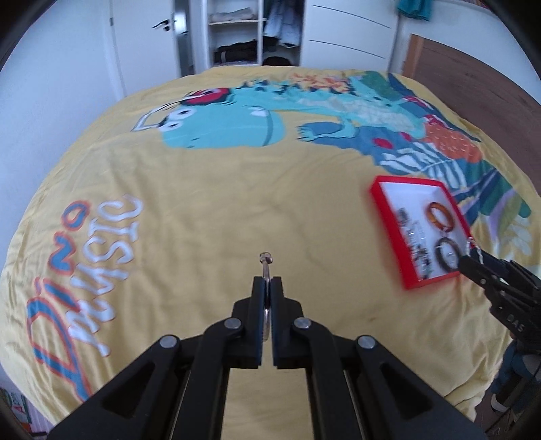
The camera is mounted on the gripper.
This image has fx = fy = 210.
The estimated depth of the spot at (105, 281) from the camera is 9.1 inches.
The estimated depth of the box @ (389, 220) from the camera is 11.8 inches.
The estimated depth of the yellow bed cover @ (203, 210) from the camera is 12.7 inches.
